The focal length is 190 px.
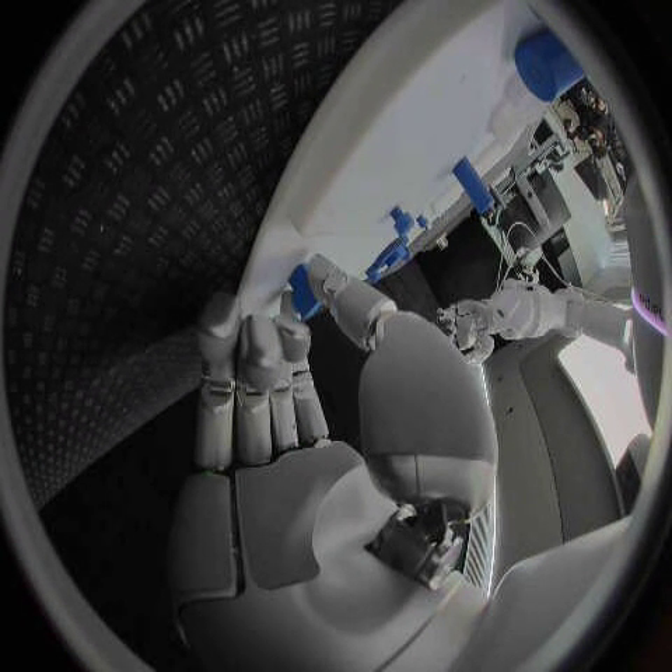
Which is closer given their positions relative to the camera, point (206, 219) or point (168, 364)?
point (206, 219)

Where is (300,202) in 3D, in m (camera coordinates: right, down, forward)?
(-0.012, -0.043, 0.068)

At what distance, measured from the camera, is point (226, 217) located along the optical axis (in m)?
0.064

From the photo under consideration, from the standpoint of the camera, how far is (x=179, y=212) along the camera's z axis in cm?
4.7

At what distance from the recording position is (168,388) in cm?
12.4

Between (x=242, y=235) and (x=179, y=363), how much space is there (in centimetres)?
9.7

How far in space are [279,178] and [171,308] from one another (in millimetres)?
73

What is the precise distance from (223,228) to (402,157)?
0.083 metres

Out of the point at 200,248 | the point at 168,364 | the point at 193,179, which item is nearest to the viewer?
the point at 193,179

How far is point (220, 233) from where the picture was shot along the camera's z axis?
68mm

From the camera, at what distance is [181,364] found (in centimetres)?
11.8

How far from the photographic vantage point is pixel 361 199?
0.079m

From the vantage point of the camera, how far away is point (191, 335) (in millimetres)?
104

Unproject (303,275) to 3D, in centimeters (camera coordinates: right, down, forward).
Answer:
(-1.8, -3.3, 12.3)

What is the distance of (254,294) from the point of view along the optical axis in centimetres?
11.8

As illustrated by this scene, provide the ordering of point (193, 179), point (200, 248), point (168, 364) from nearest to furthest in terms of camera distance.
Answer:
point (193, 179) → point (200, 248) → point (168, 364)

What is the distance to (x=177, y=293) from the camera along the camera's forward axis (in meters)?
0.072

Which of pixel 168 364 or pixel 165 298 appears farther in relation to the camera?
pixel 168 364

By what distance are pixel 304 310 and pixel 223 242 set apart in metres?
0.060

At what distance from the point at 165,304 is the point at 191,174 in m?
0.055

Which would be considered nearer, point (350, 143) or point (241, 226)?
point (350, 143)

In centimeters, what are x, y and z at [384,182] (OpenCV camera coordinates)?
(2.6, -5.9, 7.7)

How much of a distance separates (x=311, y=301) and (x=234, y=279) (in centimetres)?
4.8
